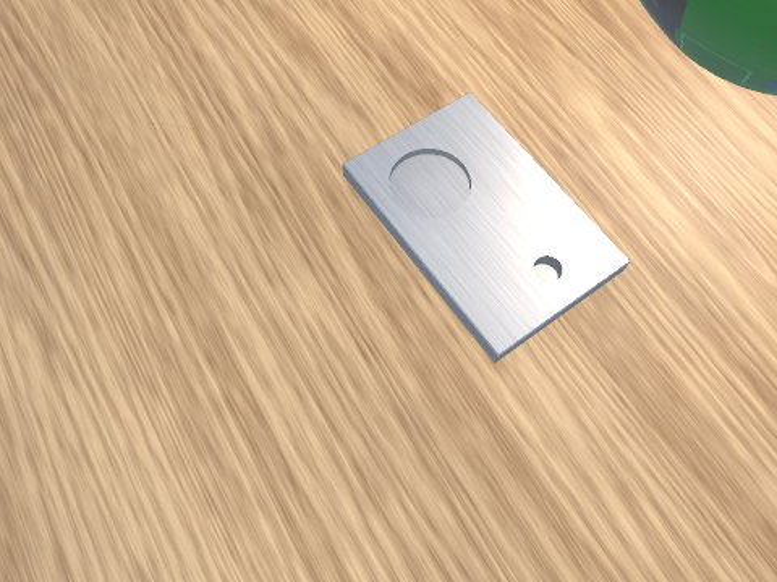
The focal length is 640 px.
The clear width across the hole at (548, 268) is 1.1 cm.
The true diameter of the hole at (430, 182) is 3.2 cm.
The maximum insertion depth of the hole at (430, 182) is 0.4 cm.
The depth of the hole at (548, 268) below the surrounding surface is 0.7 cm.
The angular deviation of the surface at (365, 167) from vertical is 90 deg.
